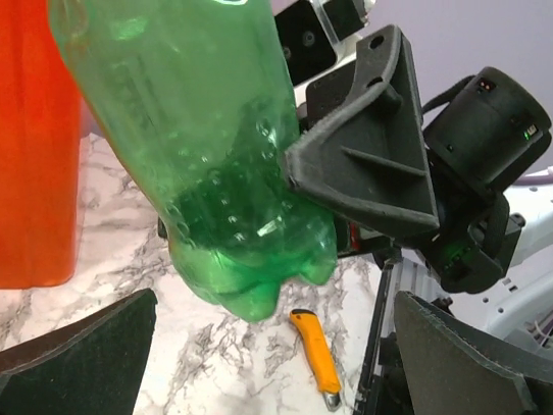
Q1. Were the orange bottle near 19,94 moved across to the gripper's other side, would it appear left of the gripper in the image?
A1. no

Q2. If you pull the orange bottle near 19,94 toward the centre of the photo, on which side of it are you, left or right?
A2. right

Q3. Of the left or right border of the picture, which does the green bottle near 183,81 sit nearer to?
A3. left

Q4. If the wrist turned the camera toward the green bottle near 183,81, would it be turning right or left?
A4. left

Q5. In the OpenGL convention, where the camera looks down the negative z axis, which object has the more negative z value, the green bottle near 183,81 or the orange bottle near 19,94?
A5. the orange bottle

